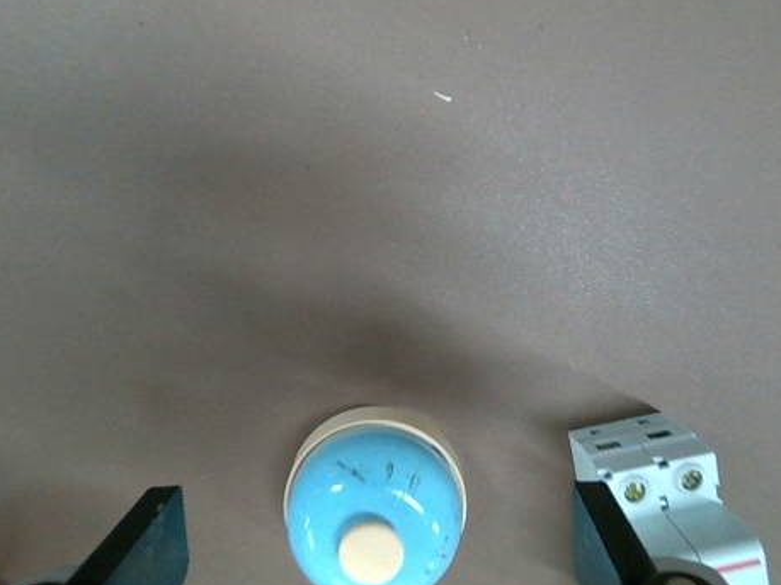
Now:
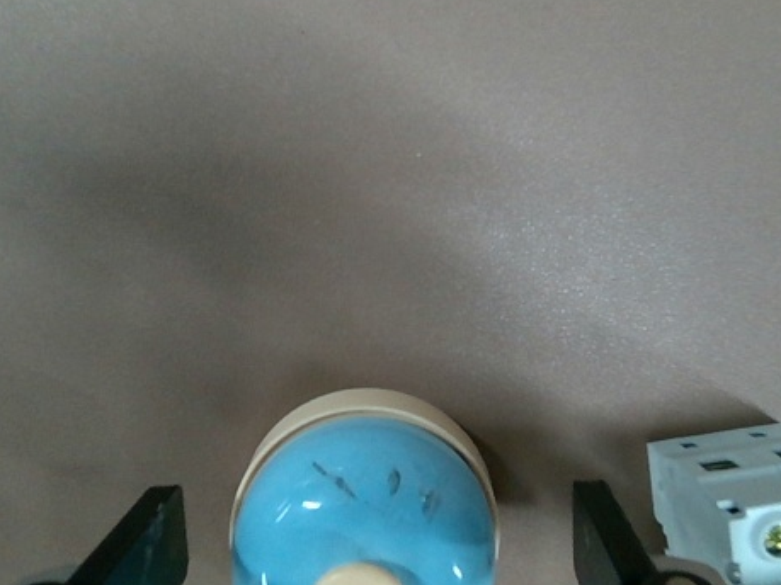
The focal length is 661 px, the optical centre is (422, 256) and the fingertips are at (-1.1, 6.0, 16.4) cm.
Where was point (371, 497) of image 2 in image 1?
[375, 480]
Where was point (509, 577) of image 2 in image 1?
[474, 528]
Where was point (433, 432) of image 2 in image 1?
[415, 435]
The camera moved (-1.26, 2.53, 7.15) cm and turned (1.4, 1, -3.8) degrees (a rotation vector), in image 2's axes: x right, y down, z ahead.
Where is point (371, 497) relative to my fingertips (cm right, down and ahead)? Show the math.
Same point in image 1: (375, 480)
Lens distortion: small
With the camera's turn undone = (375, 480) rotated by (-1.4, -1, 3.8) degrees = (348, 494)
Disparity in x = 348 − 371 = -23 px
Pixels from centre = 348 − 422 = -74 px
Depth = (focal length × move right − pixels from centre × move ahead) / disparity = (661 × (-1.26) − (-74) × 7.15) / (-23) = (-832.86 − (-529.1)) / (-23) = -303.76 / (-23) = 13.2 cm
Right of the camera = (x − centre x) × depth / focal length = (371 − 422) × 13.2 / 661 = -1.0 cm
Down from the camera = (y − centre y) × depth / focal length = (497 − 256) × 13.2 / 661 = 4.8 cm
Offset = (right, down, depth) − fingertips = (-1.0, 4.8, 13.2) − (-1.1, 6.0, 16.4) = (0.1, -1.2, -3.2) cm
If I closed now, would that point be between the fingertips? maybe
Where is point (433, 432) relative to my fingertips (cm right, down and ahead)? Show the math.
Same point in image 1: (415, 435)
Lens distortion: small
With the camera's turn undone = (415, 435) rotated by (-1.4, -1, 3.8) degrees = (391, 451)
Disparity in x = 391 − 433 = -42 px
Pixels from centre = 391 − 422 = -31 px
Depth = (focal length × move right − pixels from centre × move ahead) / disparity = (661 × (-1.26) − (-31) × 7.15) / (-42) = (-832.86 − (-221.65)) / (-42) = -611.21 / (-42) = 14.6 cm
Right of the camera = (x − centre x) × depth / focal length = (433 − 422) × 14.6 / 661 = 0.2 cm
Down from the camera = (y − centre y) × depth / focal length = (432 − 256) × 14.6 / 661 = 3.9 cm
Offset = (right, down, depth) − fingertips = (0.2, 3.9, 14.6) − (-1.1, 6.0, 16.4) = (1.3, -2.1, -1.8) cm
If I closed now, would that point be between the fingertips? no
